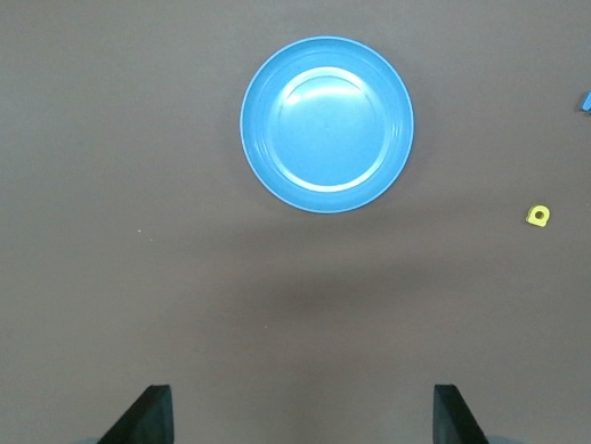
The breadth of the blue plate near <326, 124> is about 19.8 cm.
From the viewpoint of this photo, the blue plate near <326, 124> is 52.4 cm away.
